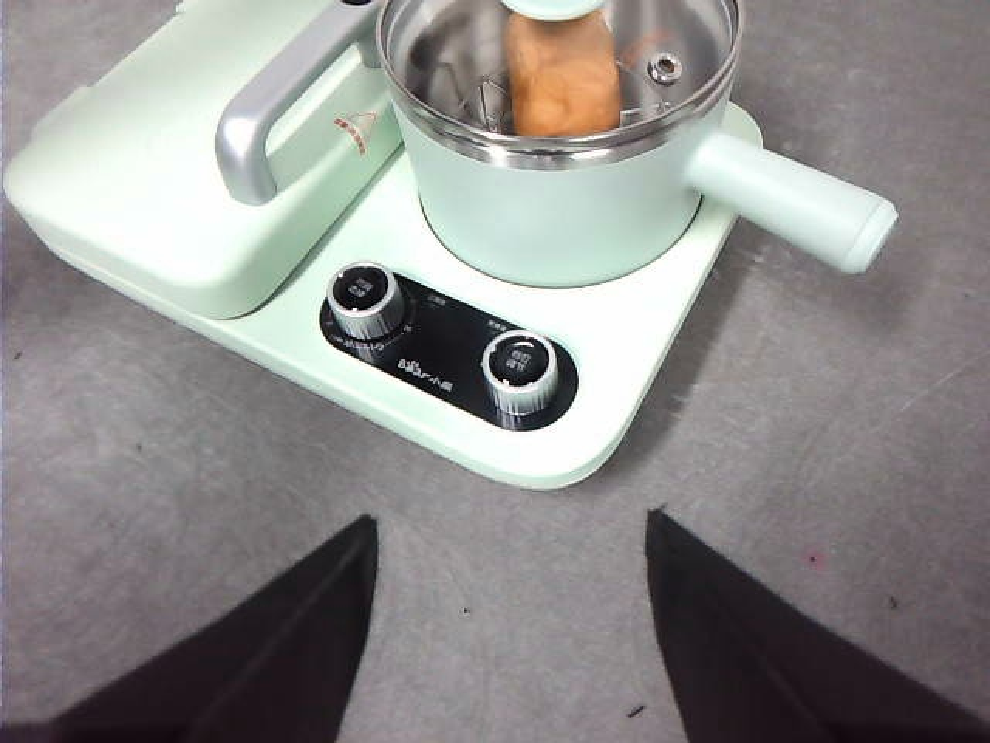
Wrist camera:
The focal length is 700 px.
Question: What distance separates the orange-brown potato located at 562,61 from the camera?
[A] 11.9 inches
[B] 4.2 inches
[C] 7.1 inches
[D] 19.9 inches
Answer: [A] 11.9 inches

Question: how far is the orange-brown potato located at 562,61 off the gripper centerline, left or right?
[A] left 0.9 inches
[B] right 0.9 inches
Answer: [B] right 0.9 inches

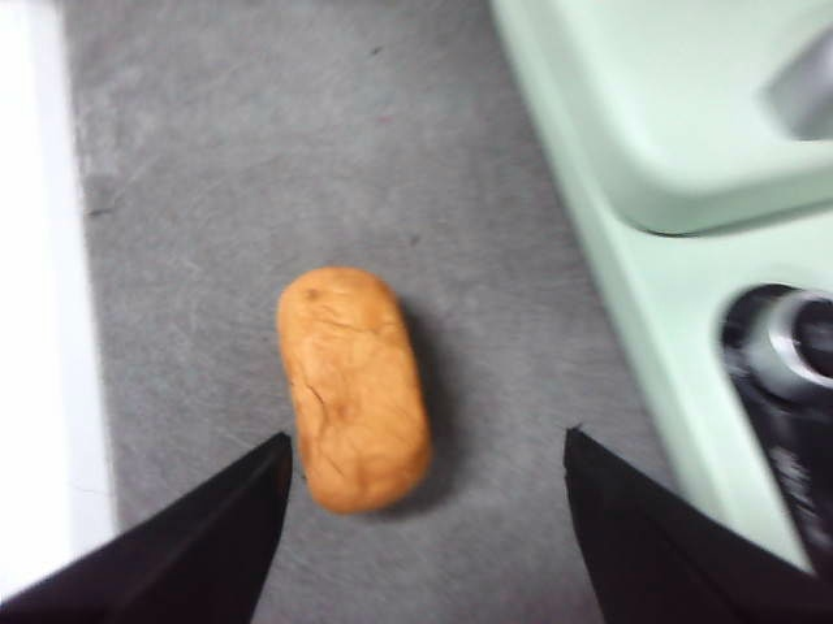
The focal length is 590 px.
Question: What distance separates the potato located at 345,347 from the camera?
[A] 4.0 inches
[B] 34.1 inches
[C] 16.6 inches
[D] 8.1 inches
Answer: [D] 8.1 inches

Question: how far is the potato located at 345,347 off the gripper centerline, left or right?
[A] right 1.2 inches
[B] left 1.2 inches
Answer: [B] left 1.2 inches

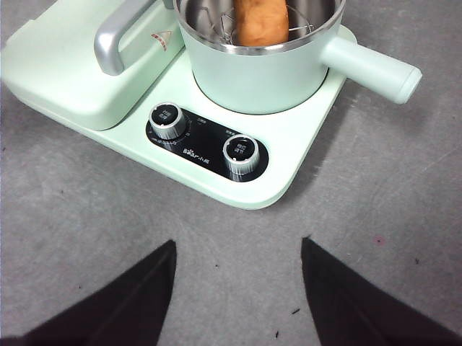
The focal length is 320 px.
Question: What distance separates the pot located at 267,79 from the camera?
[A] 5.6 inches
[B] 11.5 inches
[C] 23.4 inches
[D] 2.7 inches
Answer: [B] 11.5 inches

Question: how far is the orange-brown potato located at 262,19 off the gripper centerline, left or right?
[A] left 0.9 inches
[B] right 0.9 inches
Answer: [B] right 0.9 inches

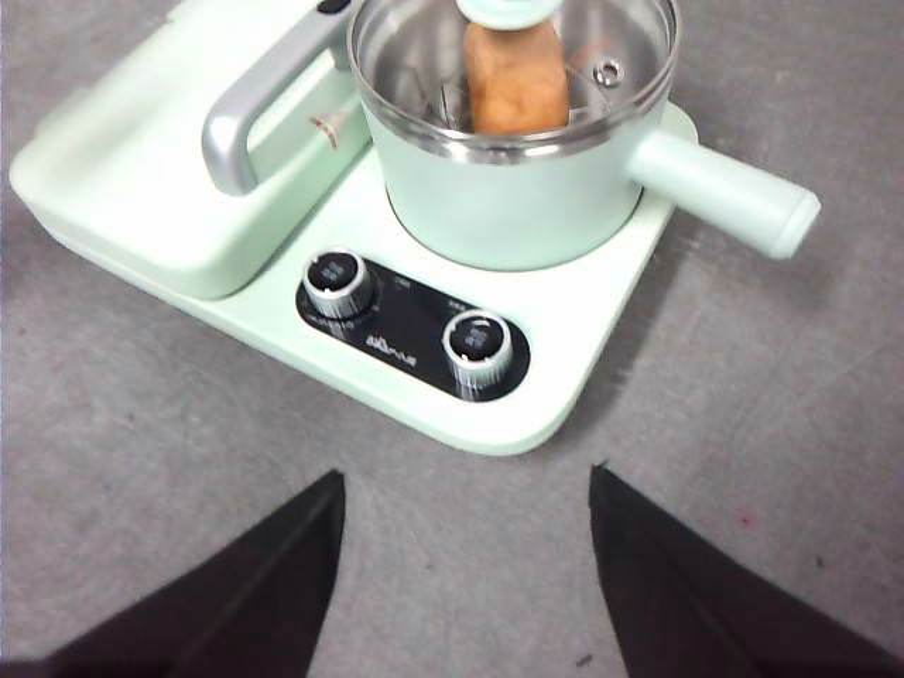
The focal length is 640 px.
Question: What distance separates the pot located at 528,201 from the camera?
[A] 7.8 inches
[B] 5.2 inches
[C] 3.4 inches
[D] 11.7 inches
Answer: [D] 11.7 inches

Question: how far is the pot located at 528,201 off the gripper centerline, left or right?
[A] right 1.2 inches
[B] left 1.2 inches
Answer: [A] right 1.2 inches

